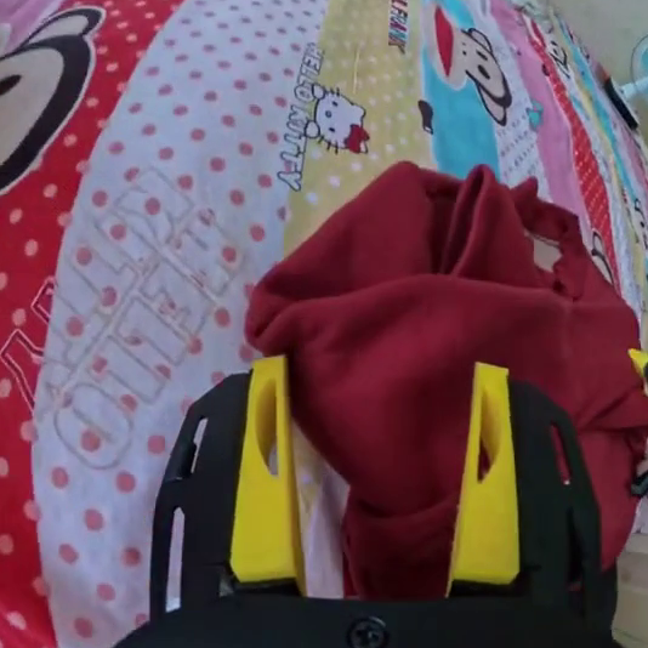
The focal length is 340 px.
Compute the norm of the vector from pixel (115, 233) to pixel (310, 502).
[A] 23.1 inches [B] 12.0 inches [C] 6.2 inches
C
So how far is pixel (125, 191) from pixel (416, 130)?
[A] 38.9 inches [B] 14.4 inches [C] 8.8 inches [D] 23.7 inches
C
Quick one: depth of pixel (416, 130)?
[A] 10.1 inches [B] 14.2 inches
A
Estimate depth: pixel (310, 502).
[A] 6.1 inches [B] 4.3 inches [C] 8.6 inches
A
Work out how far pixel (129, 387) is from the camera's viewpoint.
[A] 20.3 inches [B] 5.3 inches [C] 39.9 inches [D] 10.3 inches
B
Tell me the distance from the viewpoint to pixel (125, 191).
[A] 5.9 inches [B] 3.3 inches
A
